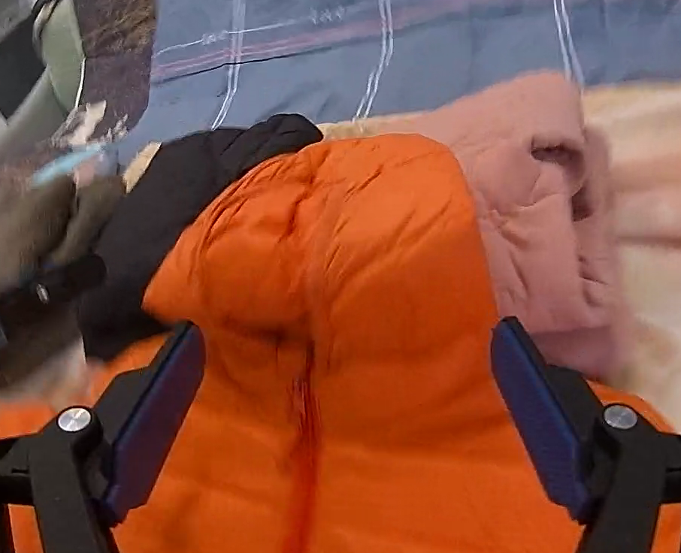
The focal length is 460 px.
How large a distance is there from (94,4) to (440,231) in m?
1.379

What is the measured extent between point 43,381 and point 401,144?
0.496 meters

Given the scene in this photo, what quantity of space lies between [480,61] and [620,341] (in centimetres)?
59.7

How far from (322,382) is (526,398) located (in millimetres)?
175

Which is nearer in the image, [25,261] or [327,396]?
[327,396]

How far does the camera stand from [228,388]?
29.2cm

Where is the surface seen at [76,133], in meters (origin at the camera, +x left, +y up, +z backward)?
(0.755, 0.375, -1.105)

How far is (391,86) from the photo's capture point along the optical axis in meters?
0.742

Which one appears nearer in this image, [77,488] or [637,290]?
[77,488]

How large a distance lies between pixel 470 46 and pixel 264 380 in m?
0.661

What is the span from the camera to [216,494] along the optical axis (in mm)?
263

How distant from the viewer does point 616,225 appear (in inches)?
14.69

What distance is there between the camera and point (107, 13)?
1.041m

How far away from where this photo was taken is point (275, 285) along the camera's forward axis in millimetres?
242

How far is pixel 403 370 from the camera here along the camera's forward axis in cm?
23.4

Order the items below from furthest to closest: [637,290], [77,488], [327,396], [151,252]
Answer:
[151,252] > [637,290] > [327,396] > [77,488]

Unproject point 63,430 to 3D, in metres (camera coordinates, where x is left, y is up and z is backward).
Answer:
(0.050, -0.030, -0.070)

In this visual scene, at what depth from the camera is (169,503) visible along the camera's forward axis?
10.32 inches

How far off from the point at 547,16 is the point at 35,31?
1638 mm

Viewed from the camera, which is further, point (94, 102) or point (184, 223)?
point (94, 102)

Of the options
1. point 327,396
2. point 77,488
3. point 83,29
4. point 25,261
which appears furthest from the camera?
point 83,29

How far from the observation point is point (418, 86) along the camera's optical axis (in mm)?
730

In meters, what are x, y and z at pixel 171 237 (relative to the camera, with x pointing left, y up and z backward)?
(0.149, 0.031, -0.388)
